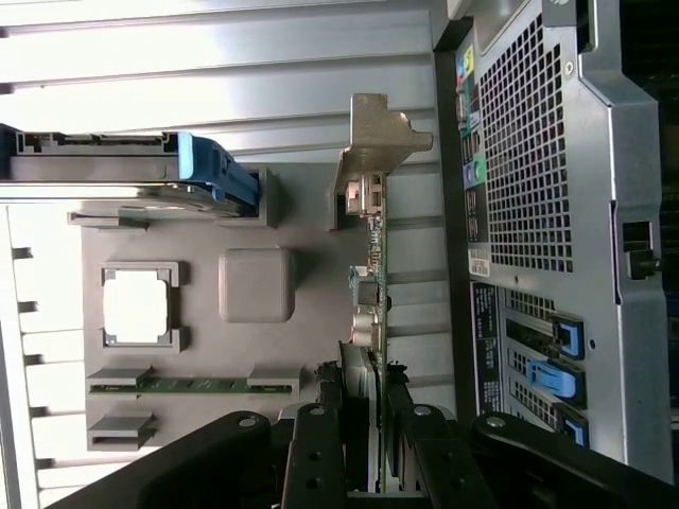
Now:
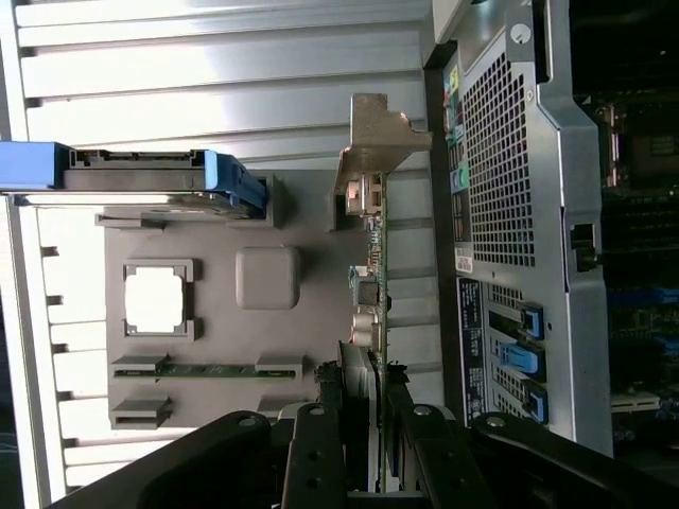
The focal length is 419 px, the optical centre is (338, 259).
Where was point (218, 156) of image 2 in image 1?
[194, 139]
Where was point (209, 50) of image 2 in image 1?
[197, 31]
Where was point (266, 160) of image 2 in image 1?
[262, 153]
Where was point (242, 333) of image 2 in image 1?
[233, 343]
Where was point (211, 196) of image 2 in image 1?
[189, 189]
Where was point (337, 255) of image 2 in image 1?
[337, 256]
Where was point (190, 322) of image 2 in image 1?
[175, 332]
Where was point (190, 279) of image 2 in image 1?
[175, 284]
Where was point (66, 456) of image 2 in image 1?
[40, 478]
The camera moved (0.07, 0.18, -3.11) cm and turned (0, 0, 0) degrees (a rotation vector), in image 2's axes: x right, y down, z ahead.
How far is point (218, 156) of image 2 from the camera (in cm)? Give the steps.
In image 1: (194, 139)
Lens distortion: small
With the camera's turn undone = (194, 139) rotated by (0, 0, 0) degrees = (194, 139)
Parallax in x = 194 − 218 = -24 px
Pixels from centre = 194 − 338 = -144 px
Depth = (focal length × move right − pixels from centre × move ahead) / parallax = (419 × 0.07 − (-144) × (-3.11)) / (-24) = (29.33 − 447.84) / (-24) = -418.51 / (-24) = 17.4 cm
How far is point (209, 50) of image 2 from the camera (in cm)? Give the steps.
In image 1: (197, 31)
Lens distortion: small
With the camera's turn undone = (197, 31) rotated by (0, 0, 0) degrees = (197, 31)
Parallax in y = 31 − 50 = -19 px
Pixels from centre = 31 − 259 = -228 px
Depth = (focal length × move down − pixels from centre × move ahead) / parallax = (419 × 0.18 − (-228) × (-3.11)) / (-19) = (75.42 − 709.08) / (-19) = -633.66 / (-19) = 33.4 cm
